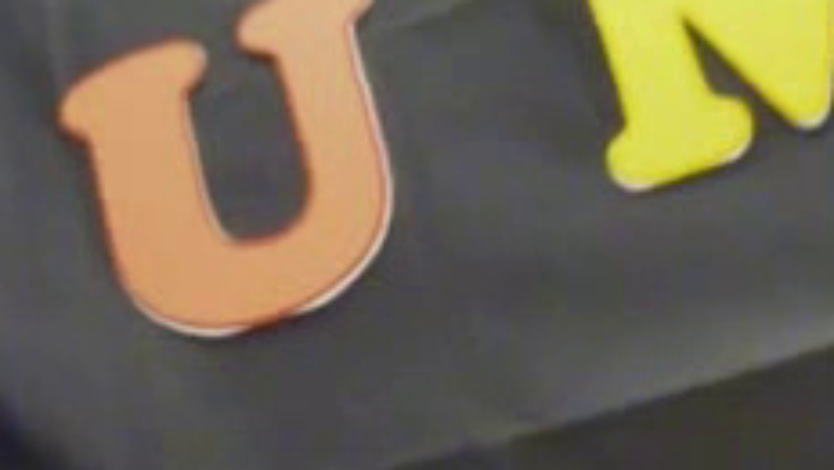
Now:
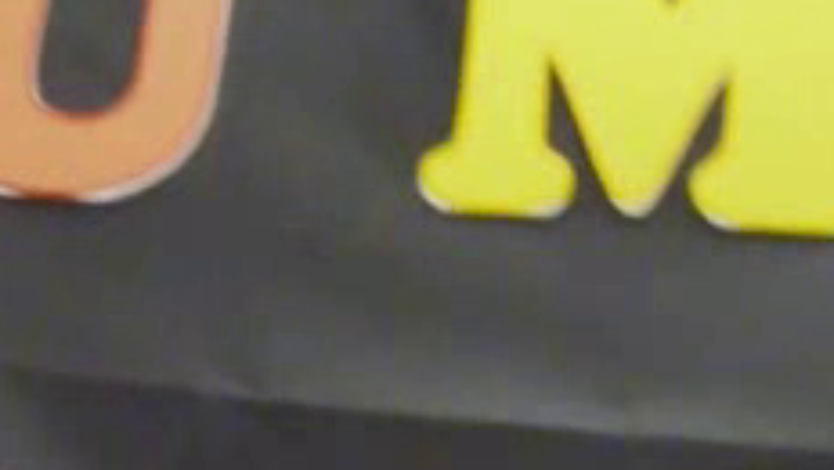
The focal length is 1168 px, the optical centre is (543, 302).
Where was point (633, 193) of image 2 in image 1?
[807, 105]
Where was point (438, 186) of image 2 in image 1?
[629, 169]
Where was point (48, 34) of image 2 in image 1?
[209, 173]
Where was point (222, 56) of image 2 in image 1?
[380, 131]
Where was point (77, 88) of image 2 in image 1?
[257, 212]
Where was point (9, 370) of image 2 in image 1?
out of view
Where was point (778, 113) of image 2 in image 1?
out of view
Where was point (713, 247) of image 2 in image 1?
out of view
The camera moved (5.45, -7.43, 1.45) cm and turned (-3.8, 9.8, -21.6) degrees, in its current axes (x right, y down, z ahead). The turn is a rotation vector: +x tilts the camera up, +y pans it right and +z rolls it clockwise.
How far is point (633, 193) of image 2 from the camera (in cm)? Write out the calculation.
In image 1: (807, 105)
Lens distortion: too large to triangulate
Depth: about 86.0 cm
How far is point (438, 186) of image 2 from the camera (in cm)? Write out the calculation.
In image 1: (629, 169)
Lens distortion: too large to triangulate
Depth: about 87.9 cm
